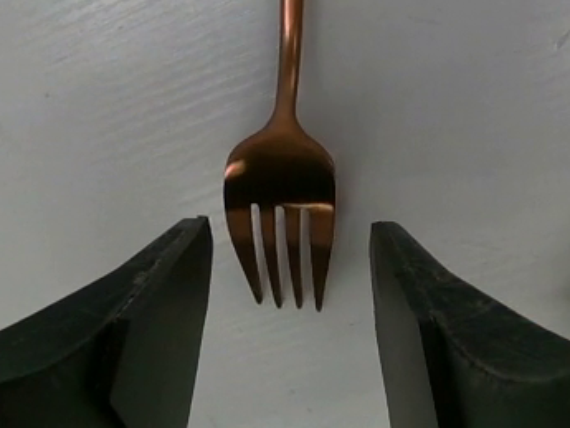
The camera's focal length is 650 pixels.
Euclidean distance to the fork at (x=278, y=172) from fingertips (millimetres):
15
